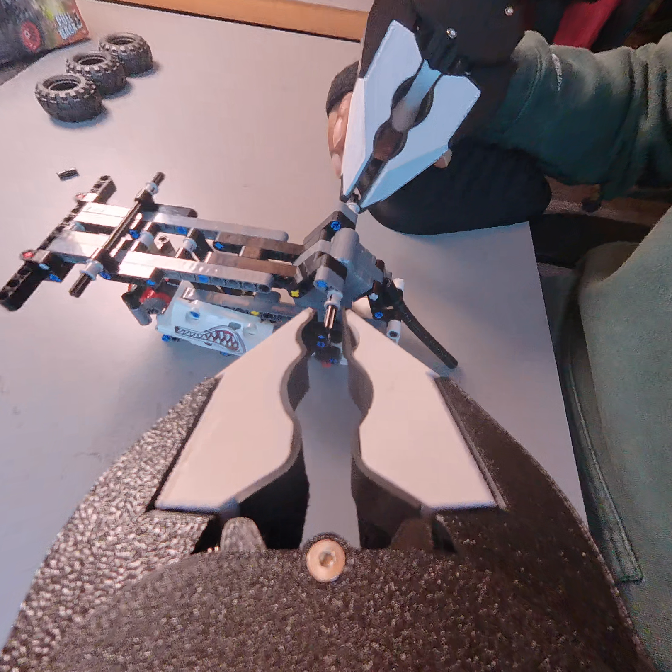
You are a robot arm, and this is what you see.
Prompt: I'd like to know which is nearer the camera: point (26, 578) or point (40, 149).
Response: point (26, 578)

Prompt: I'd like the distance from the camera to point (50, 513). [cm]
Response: 16.8

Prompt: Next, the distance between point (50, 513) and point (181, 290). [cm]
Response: 13.3

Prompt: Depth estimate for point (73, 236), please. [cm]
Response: 17.5

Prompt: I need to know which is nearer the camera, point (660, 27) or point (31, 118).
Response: point (31, 118)

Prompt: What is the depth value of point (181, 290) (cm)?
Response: 18.9

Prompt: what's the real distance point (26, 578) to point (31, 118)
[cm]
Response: 42.8

